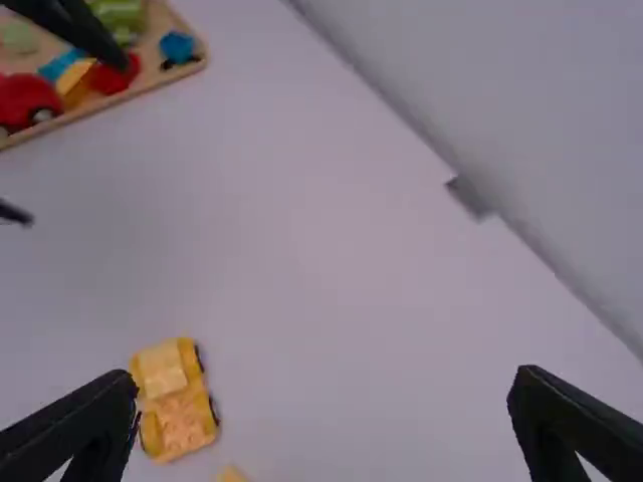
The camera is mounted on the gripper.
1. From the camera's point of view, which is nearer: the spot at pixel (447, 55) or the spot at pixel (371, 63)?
spot at pixel (447, 55)
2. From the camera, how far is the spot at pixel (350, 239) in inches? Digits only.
17.7
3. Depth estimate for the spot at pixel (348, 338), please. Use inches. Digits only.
15.7
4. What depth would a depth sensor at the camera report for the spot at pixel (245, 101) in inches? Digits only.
20.5
